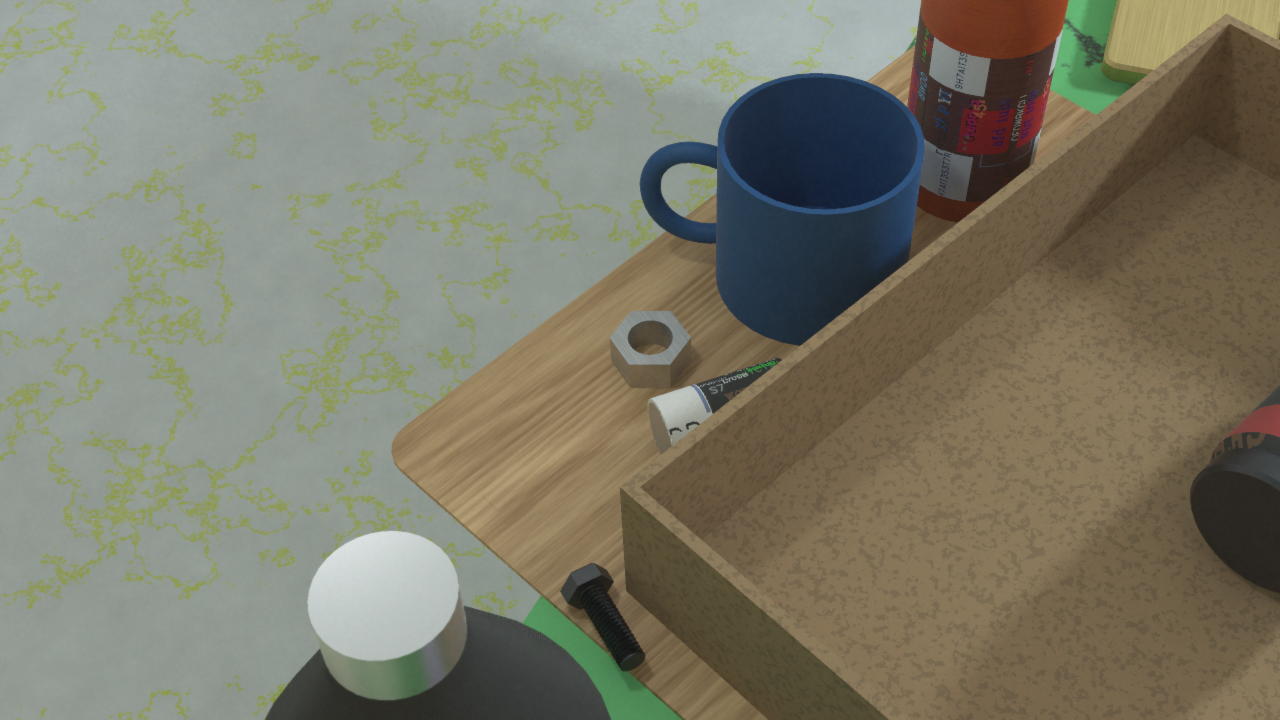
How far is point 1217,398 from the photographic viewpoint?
2.420 feet

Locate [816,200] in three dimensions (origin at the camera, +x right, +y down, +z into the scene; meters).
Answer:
(0.088, -0.079, 0.817)

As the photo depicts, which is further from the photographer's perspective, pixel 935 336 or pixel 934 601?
pixel 935 336

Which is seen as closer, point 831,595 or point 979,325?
point 831,595

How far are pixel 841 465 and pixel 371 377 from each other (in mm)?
1087

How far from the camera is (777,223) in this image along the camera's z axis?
711 millimetres

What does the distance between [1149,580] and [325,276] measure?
129.9 cm

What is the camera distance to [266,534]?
1.617 m

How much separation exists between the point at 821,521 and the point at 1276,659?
18.8cm

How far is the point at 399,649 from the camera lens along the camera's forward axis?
1.048ft

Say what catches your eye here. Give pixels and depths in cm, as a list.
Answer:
- mug (809, 167): 80.0 cm

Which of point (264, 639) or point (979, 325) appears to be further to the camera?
point (264, 639)

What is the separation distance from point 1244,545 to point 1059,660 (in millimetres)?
88

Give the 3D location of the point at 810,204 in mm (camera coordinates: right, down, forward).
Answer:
(85, -77, 819)

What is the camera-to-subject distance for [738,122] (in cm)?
75.2

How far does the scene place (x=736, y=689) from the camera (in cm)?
65.3

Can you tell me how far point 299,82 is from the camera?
2.047 meters

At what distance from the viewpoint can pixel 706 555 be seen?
607 millimetres
